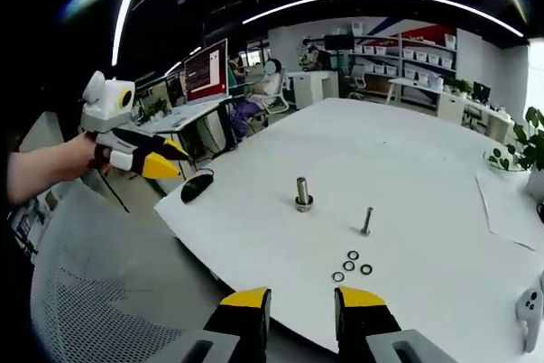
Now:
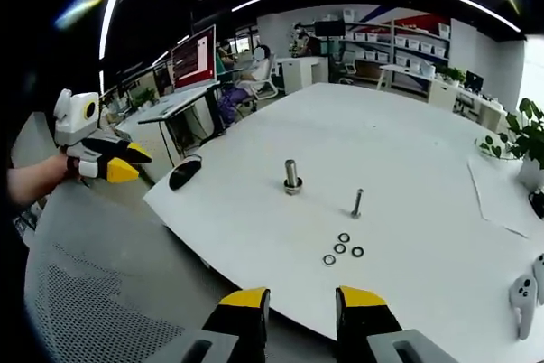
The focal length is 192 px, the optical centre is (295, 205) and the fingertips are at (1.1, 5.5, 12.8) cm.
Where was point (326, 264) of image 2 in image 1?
[335, 281]
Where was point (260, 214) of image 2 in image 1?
[270, 230]
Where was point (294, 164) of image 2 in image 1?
[305, 182]
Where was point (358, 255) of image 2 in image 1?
[366, 273]
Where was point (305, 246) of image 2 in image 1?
[314, 264]
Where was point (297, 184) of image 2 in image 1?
[308, 202]
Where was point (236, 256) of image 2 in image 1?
[246, 271]
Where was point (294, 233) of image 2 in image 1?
[304, 250]
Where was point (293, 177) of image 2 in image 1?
[304, 194]
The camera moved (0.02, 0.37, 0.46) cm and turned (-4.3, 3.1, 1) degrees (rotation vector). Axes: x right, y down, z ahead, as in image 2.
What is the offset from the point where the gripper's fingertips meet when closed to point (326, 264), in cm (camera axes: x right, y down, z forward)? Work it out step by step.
Same point in image 1: (335, 281)
Lens distortion: small
With the camera's turn undone = (335, 281) rotated by (4.3, -3.1, -1) degrees = (325, 264)
Shift in x = 325 - 326 = -1 px, too small to triangulate
Estimated depth ~ 26.7 cm
Right of the camera ~ 4.4 cm
Down from the camera ~ 8.6 cm
Offset = (right, down, depth) - fingertips = (4.4, 8.6, 26.7) - (1.1, 5.5, 12.8) = (3.3, 3.1, 13.9) cm
Between the fingers? no
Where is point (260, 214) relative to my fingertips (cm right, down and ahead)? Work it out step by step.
Same point in image 1: (270, 230)
Lens distortion: small
With the camera's turn undone = (270, 230) rotated by (4.3, -3.1, -1) degrees = (260, 216)
Shift in y = 216 - 214 = 2 px, too small to triangulate
Estimated depth ~ 34.5 cm
Right of the camera ~ -6.5 cm
Down from the camera ~ 1.7 cm
Offset = (right, down, depth) - fingertips = (-6.5, 1.7, 34.5) - (1.1, 5.5, 12.8) = (-7.6, -3.8, 21.7) cm
Between the fingers? no
